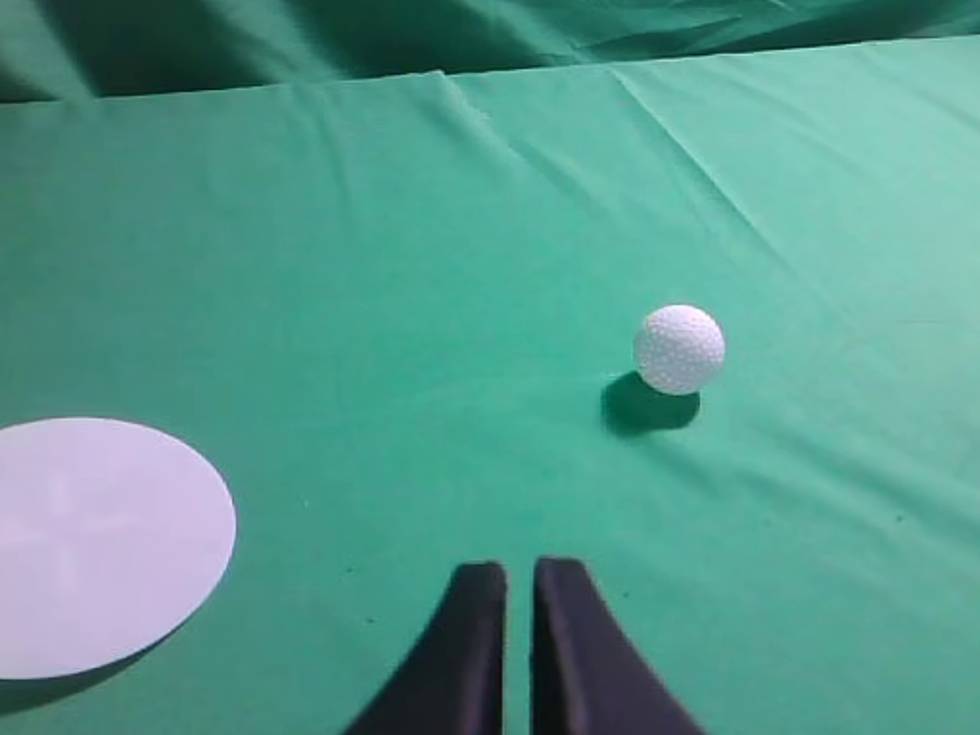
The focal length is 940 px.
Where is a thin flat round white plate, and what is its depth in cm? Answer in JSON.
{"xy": [58, 545], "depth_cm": 33.6}
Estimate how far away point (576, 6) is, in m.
0.733
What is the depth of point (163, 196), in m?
0.543
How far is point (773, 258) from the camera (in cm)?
51.7
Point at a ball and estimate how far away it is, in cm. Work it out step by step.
Location: (679, 350)
Edges: (633, 353), (725, 353)
Size in pixels = 725 - 633 = 92 px
Physical size ≈ 3.9 cm
Depth = focal length · physical size / size in pixels = 940 · 3.9 / 92 = 39.8 cm
